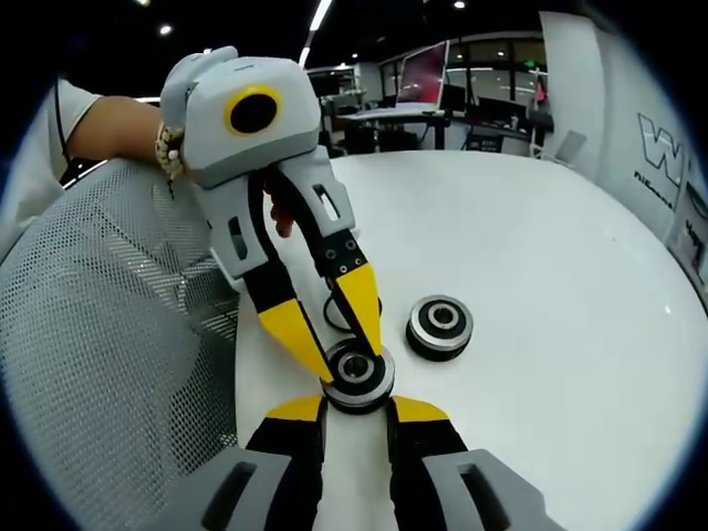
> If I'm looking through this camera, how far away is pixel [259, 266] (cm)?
11.2 centimeters
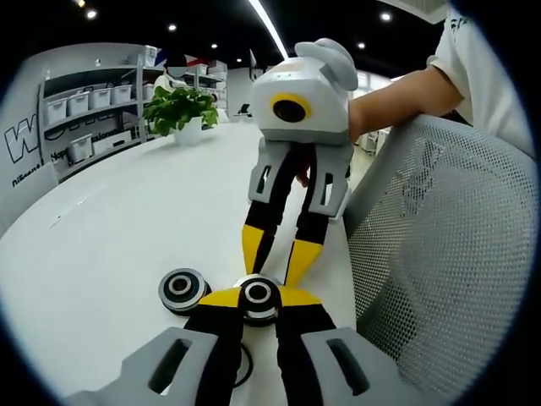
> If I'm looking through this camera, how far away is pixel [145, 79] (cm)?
188.0 centimeters
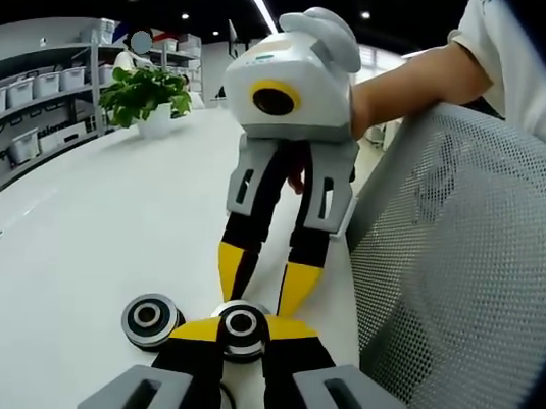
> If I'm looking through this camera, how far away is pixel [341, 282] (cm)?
17.6 centimeters
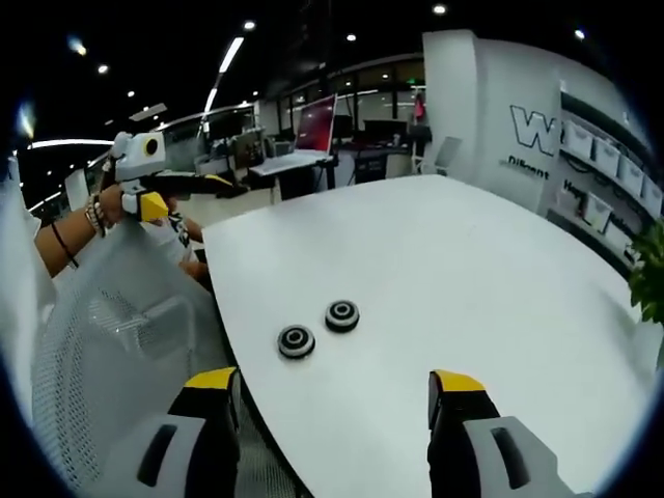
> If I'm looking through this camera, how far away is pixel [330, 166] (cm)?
86.8 centimeters
